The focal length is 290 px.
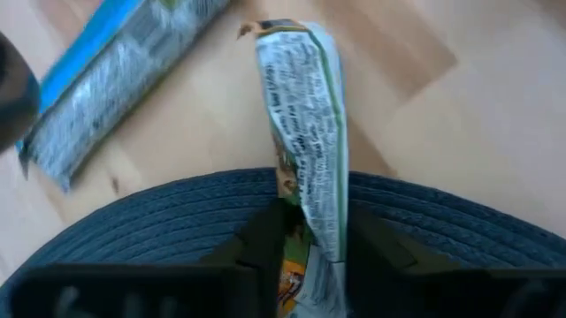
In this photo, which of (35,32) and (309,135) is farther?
(35,32)

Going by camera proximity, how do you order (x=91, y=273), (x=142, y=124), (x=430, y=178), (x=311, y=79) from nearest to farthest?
(x=91, y=273) < (x=311, y=79) < (x=430, y=178) < (x=142, y=124)

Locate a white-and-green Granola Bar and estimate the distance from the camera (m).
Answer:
(307, 150), 0.085 m

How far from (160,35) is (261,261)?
9.6 centimetres

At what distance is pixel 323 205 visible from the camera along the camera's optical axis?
0.09 meters

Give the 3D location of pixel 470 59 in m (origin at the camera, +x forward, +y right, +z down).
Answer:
(0.103, 0.067, -0.037)

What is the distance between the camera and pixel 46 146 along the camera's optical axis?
0.12m

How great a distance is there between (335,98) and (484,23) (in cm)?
6.8

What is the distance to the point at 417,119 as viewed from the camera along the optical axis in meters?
0.11

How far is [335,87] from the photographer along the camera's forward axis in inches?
3.29

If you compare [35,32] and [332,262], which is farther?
[35,32]

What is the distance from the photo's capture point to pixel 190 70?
12.0 cm

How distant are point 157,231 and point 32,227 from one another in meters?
0.07

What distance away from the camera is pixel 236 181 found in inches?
4.56

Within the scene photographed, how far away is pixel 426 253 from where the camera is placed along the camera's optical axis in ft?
0.21

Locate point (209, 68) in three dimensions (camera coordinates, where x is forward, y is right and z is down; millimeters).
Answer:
(119, -32, -39)

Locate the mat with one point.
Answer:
(376, 210)

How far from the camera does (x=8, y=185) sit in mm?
137

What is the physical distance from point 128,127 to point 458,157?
0.441ft
